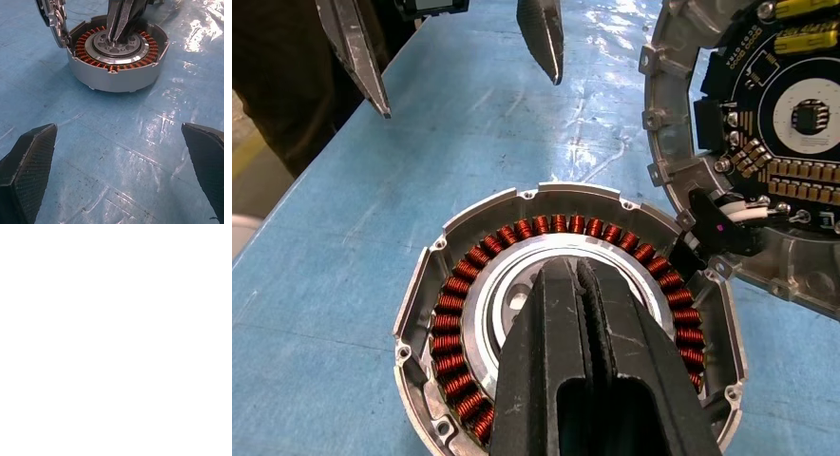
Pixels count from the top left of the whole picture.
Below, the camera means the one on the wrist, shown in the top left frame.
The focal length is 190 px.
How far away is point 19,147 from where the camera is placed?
0.070 meters

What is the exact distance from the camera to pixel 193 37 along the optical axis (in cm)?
23.9

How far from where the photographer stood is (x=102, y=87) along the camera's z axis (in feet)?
0.511

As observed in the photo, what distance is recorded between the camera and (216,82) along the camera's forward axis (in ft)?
0.617

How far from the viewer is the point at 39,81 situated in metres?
0.179

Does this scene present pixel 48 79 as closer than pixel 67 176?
No

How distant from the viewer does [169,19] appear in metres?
0.266

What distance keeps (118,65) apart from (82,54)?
0.117ft

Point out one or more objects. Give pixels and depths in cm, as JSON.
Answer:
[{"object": "silver hub", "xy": [116, 45], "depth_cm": 16.7}]

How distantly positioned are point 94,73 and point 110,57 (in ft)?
0.081

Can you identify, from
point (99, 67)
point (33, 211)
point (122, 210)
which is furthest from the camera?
point (99, 67)

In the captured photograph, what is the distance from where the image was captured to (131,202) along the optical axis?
119 mm

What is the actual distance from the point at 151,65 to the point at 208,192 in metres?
0.098

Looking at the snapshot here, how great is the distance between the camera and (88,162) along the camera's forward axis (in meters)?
0.133

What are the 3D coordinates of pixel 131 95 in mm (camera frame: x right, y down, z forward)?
(19, -15, 173)

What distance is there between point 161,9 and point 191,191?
0.874 feet

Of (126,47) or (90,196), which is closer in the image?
(90,196)

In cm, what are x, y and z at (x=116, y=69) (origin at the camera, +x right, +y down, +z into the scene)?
(0.4, -3.6, 15.6)
